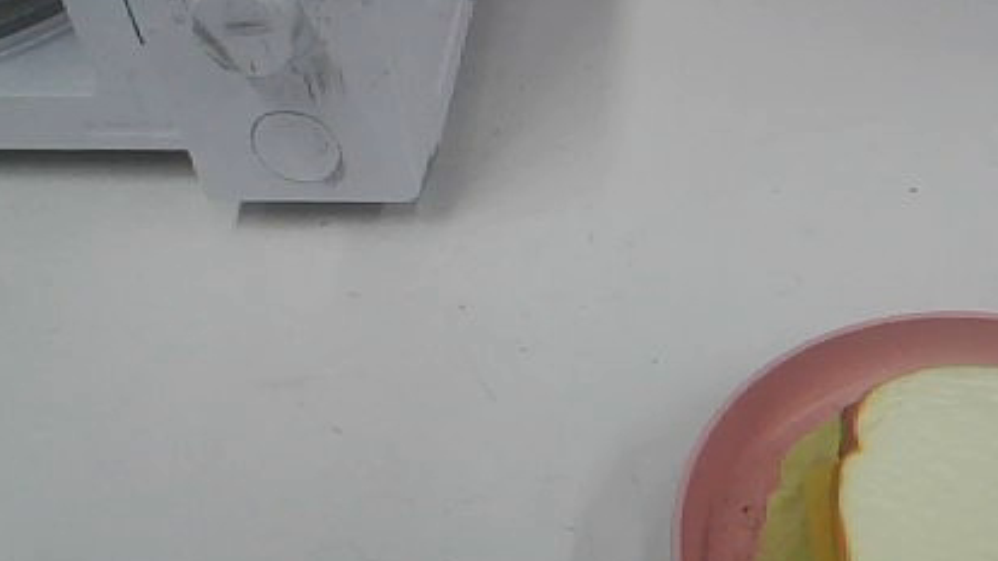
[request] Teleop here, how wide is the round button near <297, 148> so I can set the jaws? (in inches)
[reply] 1.4 in.
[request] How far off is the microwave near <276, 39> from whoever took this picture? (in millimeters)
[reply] 444 mm.
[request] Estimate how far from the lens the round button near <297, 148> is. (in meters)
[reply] 0.500 m.
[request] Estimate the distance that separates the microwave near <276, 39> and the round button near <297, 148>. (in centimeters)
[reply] 6.2 cm.
